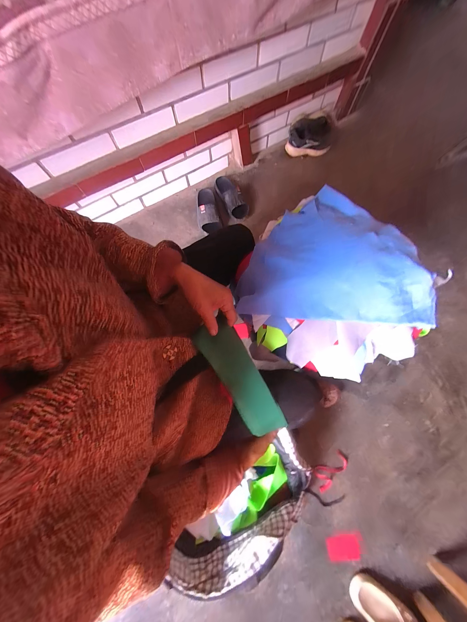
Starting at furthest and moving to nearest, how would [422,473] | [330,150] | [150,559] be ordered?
[330,150], [422,473], [150,559]

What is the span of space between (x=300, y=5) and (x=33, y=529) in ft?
4.309

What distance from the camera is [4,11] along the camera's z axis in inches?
15.38

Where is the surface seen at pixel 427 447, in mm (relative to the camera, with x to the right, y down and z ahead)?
(692, 488, 718)

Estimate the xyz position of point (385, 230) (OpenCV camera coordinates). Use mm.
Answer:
(248, -131, 327)

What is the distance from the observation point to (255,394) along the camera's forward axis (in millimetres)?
360

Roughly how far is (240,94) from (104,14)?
53.9cm

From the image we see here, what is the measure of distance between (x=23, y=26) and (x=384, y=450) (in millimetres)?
1481

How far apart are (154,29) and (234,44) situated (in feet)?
0.949

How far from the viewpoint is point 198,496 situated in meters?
0.318

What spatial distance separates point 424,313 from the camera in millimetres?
306

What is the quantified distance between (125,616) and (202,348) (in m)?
0.910

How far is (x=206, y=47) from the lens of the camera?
1.993 ft

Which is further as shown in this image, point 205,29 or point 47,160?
point 47,160

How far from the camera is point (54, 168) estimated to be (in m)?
0.657

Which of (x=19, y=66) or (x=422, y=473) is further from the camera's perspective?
(x=422, y=473)

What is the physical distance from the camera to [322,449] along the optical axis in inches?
28.99

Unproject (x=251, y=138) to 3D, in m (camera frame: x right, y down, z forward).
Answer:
(0.090, -0.853, 0.991)

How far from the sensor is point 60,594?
13.3 cm

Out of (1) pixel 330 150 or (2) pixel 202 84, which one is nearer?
(2) pixel 202 84

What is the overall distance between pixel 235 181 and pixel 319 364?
1070mm

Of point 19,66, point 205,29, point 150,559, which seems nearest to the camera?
point 150,559

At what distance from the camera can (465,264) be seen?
0.921 metres
